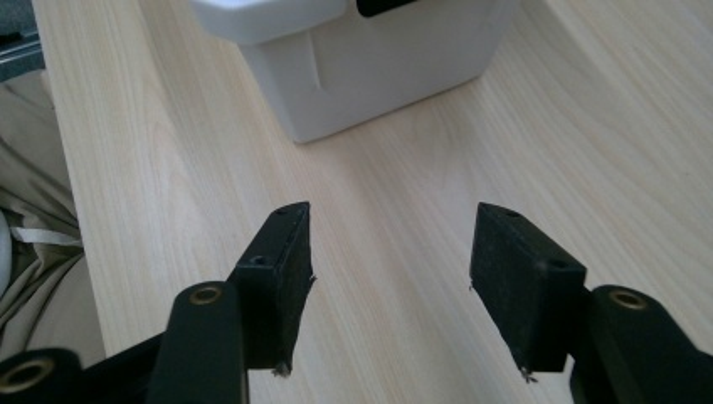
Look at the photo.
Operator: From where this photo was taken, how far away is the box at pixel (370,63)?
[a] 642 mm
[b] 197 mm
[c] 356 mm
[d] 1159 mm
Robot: [b] 197 mm
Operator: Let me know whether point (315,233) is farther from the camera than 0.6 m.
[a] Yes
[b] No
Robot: [b] No
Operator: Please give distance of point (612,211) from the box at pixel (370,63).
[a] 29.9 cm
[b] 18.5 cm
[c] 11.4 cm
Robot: [b] 18.5 cm
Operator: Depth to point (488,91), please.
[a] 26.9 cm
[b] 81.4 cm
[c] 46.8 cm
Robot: [a] 26.9 cm
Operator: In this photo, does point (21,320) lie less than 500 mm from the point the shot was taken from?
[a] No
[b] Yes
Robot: [b] Yes
